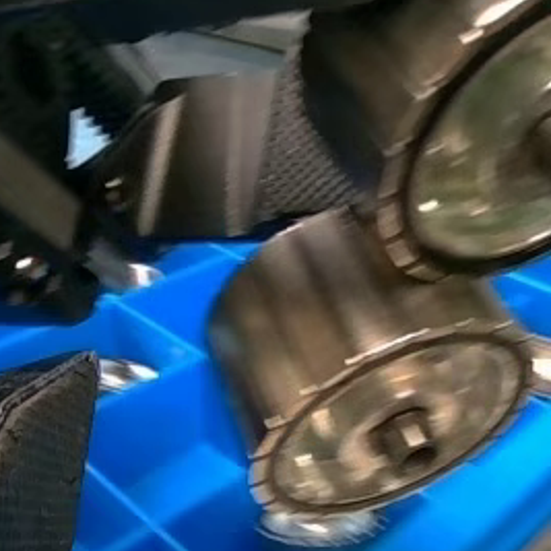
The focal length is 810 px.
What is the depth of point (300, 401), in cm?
9.2
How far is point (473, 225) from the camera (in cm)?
8.5
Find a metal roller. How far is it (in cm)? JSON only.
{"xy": [372, 374], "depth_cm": 9.2}
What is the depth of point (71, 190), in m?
0.105
